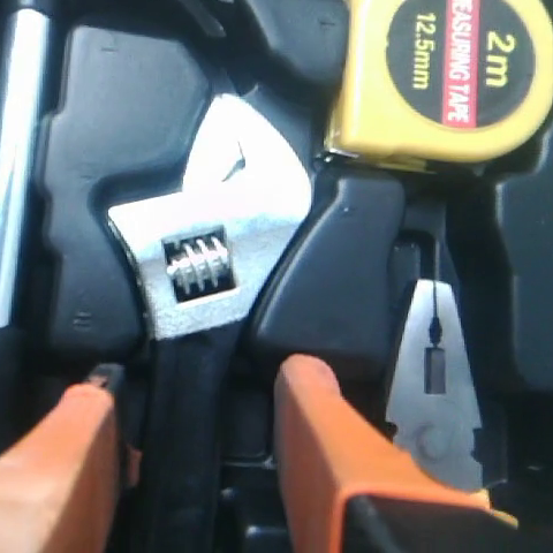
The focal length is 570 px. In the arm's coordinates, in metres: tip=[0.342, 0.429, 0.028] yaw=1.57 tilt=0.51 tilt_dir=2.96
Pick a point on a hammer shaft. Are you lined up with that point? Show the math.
Hammer shaft: at (14, 173)
Where the gripper would land: (197, 396)
Error right in the image: about -0.045 m
Error up in the image: about 0.052 m
Image right, in the arm's axes = (cos(yaw), sin(yaw)) = (cos(1.57), sin(1.57)) = (0.001, 1.000)
Image up, in the arm's axes = (-sin(yaw), cos(yaw)) = (-1.000, 0.001)
Move = error right * image right + error up * image up = -0.045 * (0.001, 1.000) + 0.052 * (-1.000, 0.001) = (-0.052, -0.045) m
New position = tip + move = (0.342, 0.429) + (-0.052, -0.045) = (0.290, 0.384) m
Distance to move = sqrt((-0.052)^2 + (-0.045)^2) = 0.069 m
Lined up (within 0.02 m)? 0.069 >= 0.02, so no
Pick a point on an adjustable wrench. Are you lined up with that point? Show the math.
Adjustable wrench: at (214, 247)
Where the gripper would land: (197, 396)
Error right in the image: about 0.004 m
Error up in the image: about 0.036 m
Image right, in the arm's axes = (cos(yaw), sin(yaw)) = (cos(1.57), sin(1.57)) = (0.001, 1.000)
Image up, in the arm's axes = (-sin(yaw), cos(yaw)) = (-1.000, 0.001)
Move = error right * image right + error up * image up = 0.004 * (0.001, 1.000) + 0.036 * (-1.000, 0.001) = (-0.036, 0.004) m
New position = tip + move = (0.342, 0.429) + (-0.036, 0.004) = (0.306, 0.433) m
Distance to move = sqrt((-0.036)^2 + 0.004^2) = 0.036 m
Lined up (within 0.02 m)? 0.036 >= 0.02, so no
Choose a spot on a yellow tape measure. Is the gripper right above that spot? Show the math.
Yellow tape measure: at (451, 75)
Where the gripper would land: (197, 396)
Error right in the image: about 0.065 m
Error up in the image: about 0.083 m
Image right, in the arm's axes = (cos(yaw), sin(yaw)) = (cos(1.57), sin(1.57)) = (0.001, 1.000)
Image up, in the arm's axes = (-sin(yaw), cos(yaw)) = (-1.000, 0.001)
Move = error right * image right + error up * image up = 0.065 * (0.001, 1.000) + 0.083 * (-1.000, 0.001) = (-0.083, 0.065) m
New position = tip + move = (0.342, 0.429) + (-0.083, 0.065) = (0.259, 0.494) m
Distance to move = sqrt((-0.083)^2 + 0.065^2) = 0.105 m
Lined up (within 0.02 m)? 0.105 >= 0.02, so no
